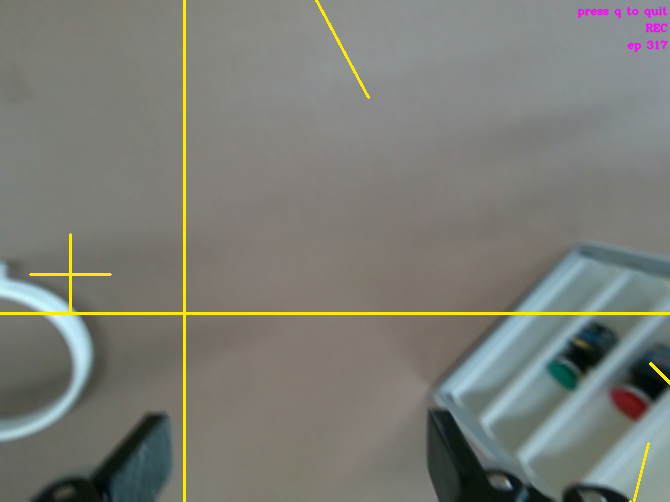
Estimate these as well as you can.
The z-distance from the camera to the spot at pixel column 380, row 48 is 458 mm.
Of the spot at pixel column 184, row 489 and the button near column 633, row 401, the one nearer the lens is the button near column 633, row 401.
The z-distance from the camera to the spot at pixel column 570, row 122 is 533 mm.
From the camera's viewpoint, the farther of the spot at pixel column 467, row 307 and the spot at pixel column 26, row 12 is the spot at pixel column 467, row 307.
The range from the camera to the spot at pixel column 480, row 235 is 537 mm.
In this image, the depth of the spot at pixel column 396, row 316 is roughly 533 mm.
